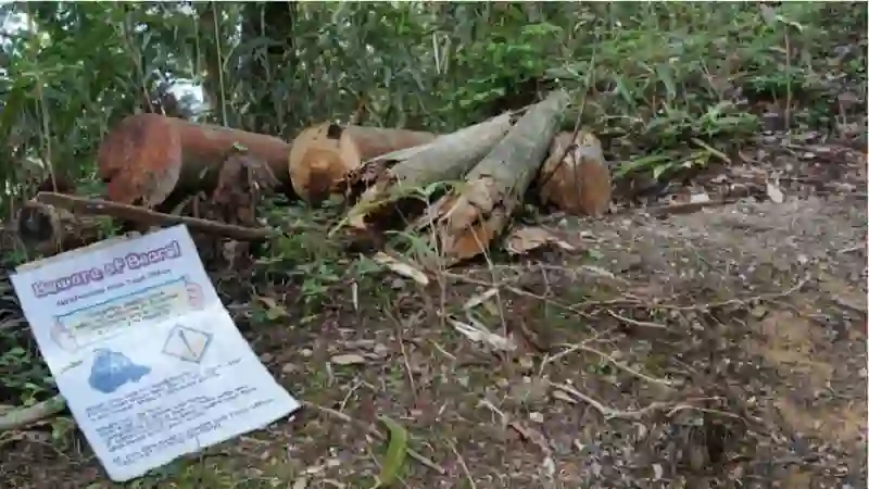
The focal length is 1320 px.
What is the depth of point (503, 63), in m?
3.621
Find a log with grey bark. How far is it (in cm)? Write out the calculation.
Pixel: (417, 172)
Edge pixels: (348, 213), (515, 117)
Size in pixels = sqrt((515 - 348)^2 + (213 - 117)^2) = 193 px
Actual size ≈ 41.4 cm
Distance from the camera = focal length * actual size / size in pixels = 1320 * 41.4 / 193 = 283.2 cm
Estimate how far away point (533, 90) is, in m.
3.634
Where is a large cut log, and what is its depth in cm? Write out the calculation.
Pixel: (175, 155)
Edge pixels: (99, 164), (288, 145)
Size in pixels = sqrt((288 - 99)^2 + (164 - 145)^2) = 190 px
Actual size ≈ 40.2 cm
Distance from the camera = focal length * actual size / size in pixels = 1320 * 40.2 / 190 = 279.3 cm
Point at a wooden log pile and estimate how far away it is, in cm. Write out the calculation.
Pixel: (344, 170)
Edge pixels: (19, 217), (605, 170)
Size in pixels = sqrt((605 - 19)^2 + (217 - 170)^2) = 588 px
Actual size ≈ 126.1 cm
Distance from the camera = focal length * actual size / size in pixels = 1320 * 126.1 / 588 = 283.1 cm
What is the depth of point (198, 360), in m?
2.462
